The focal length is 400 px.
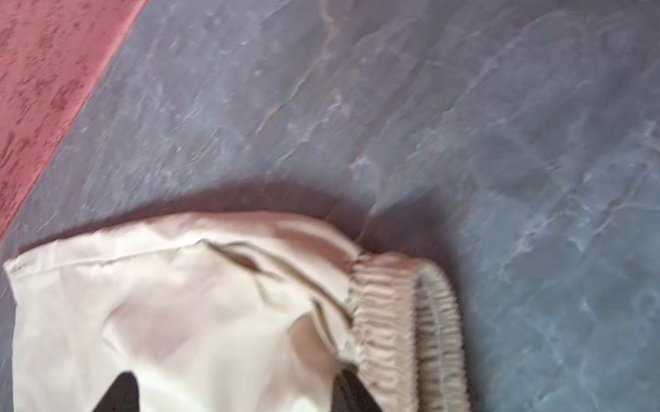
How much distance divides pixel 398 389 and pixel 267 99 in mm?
173

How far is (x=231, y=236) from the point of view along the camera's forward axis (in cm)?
24.4

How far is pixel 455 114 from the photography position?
0.696 ft

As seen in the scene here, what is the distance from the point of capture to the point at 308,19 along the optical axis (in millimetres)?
252

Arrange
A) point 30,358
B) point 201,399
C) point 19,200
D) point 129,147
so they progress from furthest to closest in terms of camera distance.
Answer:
point 19,200
point 30,358
point 129,147
point 201,399

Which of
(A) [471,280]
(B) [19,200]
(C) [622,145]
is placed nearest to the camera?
(C) [622,145]

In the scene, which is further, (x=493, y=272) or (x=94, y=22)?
(x=94, y=22)

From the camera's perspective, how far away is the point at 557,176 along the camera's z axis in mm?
194

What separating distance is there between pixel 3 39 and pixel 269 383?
14.24 inches

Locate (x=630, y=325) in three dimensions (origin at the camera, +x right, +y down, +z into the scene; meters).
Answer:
(0.105, 0.040, 0.184)

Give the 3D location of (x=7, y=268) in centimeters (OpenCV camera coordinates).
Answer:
(-41.2, 8.0, 44.1)

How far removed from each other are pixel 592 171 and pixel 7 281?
0.61 m

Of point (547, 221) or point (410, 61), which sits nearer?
point (547, 221)

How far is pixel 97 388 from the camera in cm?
34.3

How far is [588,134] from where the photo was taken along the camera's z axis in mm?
190

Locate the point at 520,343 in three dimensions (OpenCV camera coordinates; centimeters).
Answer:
(7.5, 5.3, 20.0)

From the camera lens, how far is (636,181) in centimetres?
18.3

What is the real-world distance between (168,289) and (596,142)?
0.25 meters

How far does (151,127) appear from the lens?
32.5cm

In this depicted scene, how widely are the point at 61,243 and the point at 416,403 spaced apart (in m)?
0.36

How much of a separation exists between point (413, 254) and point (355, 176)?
0.159ft

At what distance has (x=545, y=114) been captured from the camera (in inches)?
7.72

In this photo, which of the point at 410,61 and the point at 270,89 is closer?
the point at 410,61
